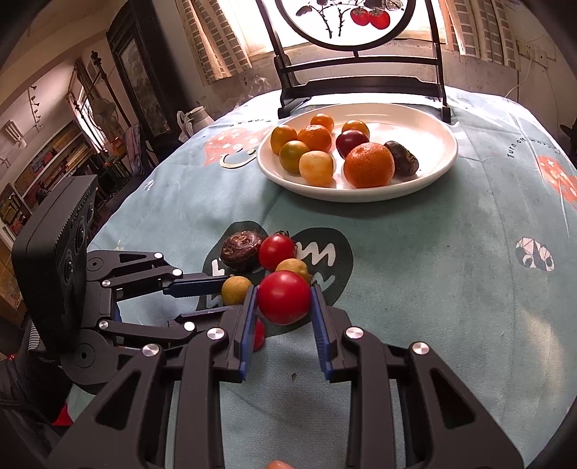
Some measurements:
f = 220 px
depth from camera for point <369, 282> roughly 6.0 in
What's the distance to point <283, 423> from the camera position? roughly 4.1 in
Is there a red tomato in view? yes
